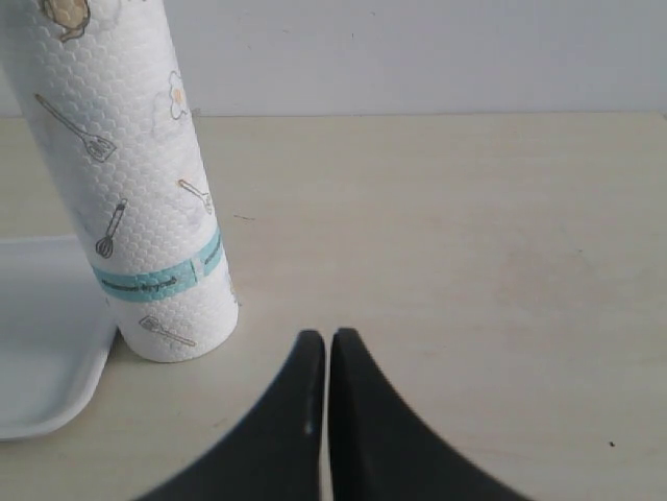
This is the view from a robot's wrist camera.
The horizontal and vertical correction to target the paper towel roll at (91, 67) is 4.1 in to the left and 2.3 in up.
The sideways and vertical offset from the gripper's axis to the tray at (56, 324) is 7.7 in to the left and 4.9 in down.
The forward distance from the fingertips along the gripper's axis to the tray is 9.0 in.
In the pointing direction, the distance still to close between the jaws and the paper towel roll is 5.5 in.
